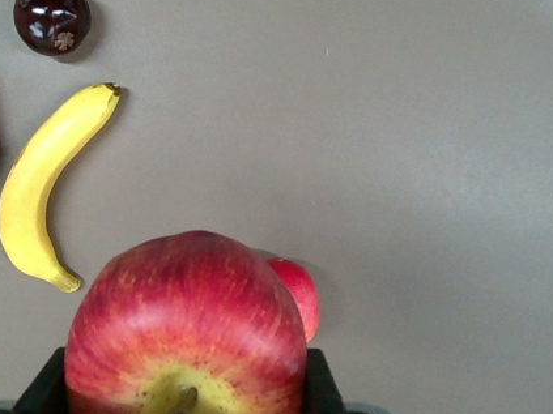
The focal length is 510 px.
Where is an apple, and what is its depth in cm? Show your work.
Location: (184, 351)
Endpoints: (66, 366), (305, 366)
Size in pixels = 305 - 66 = 239 px
Real size ≈ 6.5 cm
Depth = focal length × real size / size in pixels = 510 × 6.5 / 239 = 13.9 cm
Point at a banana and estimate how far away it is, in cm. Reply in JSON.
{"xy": [77, 120], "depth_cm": 42.2}
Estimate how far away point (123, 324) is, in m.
0.131
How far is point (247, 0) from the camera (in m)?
0.442
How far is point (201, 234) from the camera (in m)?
0.163
